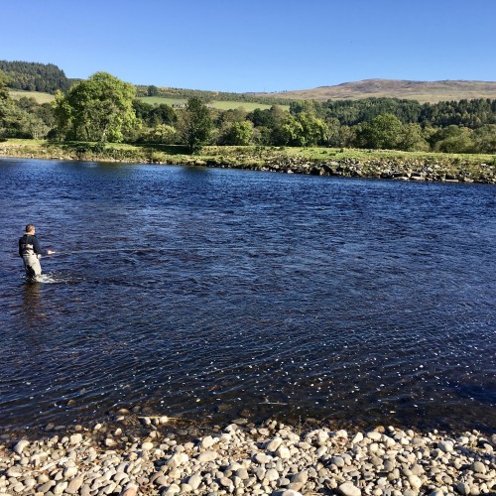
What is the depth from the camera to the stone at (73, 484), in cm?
736.3
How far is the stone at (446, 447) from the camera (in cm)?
874.2
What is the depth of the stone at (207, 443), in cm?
864.8
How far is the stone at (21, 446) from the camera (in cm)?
841.4
